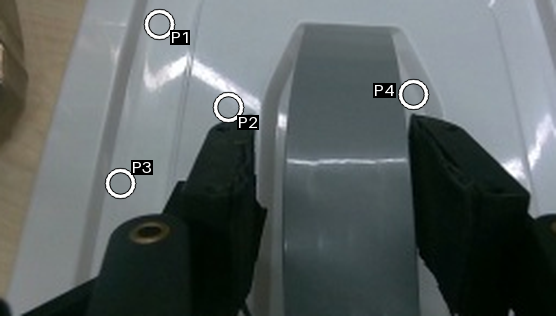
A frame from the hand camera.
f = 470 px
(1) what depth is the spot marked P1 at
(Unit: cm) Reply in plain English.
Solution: About 15.2 cm from the camera.
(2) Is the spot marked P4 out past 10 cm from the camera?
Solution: yes
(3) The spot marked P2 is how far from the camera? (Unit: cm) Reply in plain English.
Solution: About 14.2 cm.
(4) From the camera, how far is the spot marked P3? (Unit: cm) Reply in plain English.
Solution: Roughly 13.2 cm.
